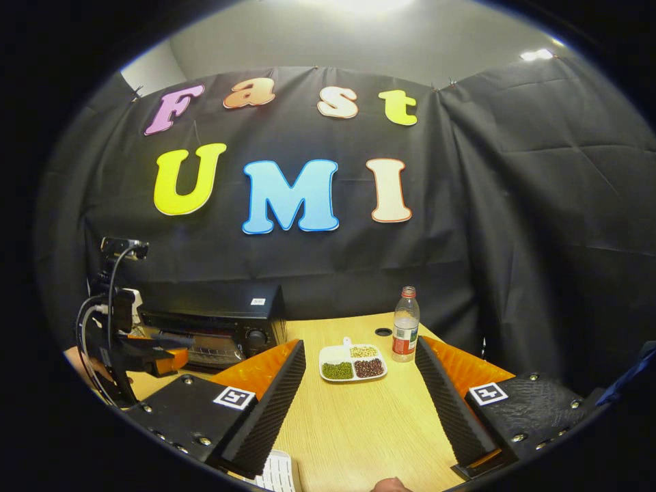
The surface at (524, 263) has a depth from the camera of 21.4 in.
The depth of the surface at (339, 182) is 29.2 in.
The distance between the lens and the surface at (263, 222) is 28.3 in.
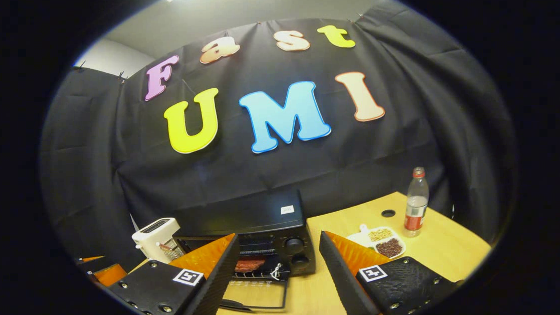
The surface at (350, 219) has a depth from the camera of 19.5 in.
The depth of the surface at (242, 52) is 25.4 in.
The distance between the lens and the surface at (244, 96) is 25.4 in.
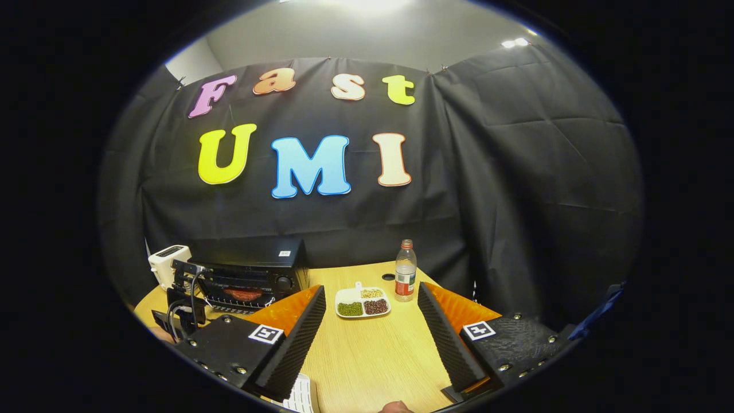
The surface at (263, 138) has a depth from the camera of 25.5 in.
The depth of the surface at (409, 144) is 31.9 in.
The distance between the lens and the surface at (402, 168) is 31.5 in.
